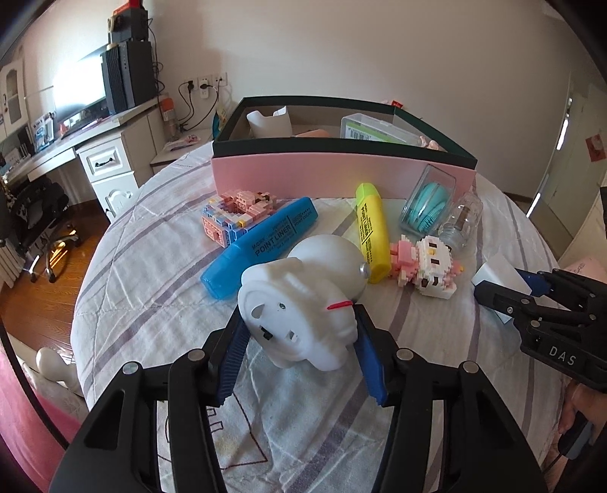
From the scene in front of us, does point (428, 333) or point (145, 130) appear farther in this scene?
point (145, 130)

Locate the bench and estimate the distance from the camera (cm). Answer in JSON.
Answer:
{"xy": [151, 273], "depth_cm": 14.3}

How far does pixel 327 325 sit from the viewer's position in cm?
8.8

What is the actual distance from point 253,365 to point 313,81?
1.413m

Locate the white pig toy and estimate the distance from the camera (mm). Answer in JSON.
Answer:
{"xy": [299, 322], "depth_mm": 85}

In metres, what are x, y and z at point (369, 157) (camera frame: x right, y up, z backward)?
(0.064, 0.081, -0.189)

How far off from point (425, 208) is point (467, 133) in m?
1.919

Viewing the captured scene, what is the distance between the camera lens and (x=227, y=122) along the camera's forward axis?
22.0cm

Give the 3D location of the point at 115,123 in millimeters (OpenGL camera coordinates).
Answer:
(-734, 510, -620)

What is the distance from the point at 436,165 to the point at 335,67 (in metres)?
1.264

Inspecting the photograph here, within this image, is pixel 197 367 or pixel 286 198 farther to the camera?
pixel 286 198

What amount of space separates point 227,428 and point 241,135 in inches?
11.66

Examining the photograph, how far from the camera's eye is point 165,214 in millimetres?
189

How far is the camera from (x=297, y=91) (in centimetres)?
112.0

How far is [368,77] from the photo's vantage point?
3.508 ft

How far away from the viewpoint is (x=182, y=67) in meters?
0.893

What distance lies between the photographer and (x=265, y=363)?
10.9 centimetres

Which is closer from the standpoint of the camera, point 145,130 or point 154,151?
point 145,130

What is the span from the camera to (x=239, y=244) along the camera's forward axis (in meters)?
0.139

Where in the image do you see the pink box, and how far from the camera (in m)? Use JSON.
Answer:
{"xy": [341, 170], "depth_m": 0.197}
